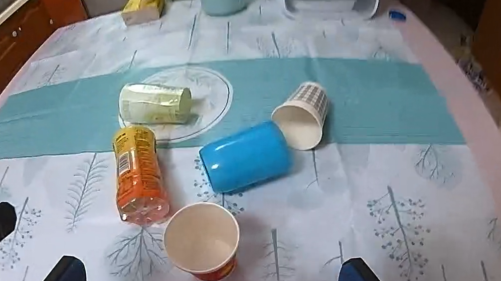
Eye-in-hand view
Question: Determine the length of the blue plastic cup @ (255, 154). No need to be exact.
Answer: 104 mm.

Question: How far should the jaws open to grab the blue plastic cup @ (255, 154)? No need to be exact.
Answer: 68 mm.

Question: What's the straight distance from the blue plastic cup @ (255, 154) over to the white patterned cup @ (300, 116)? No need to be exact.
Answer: 94 mm.

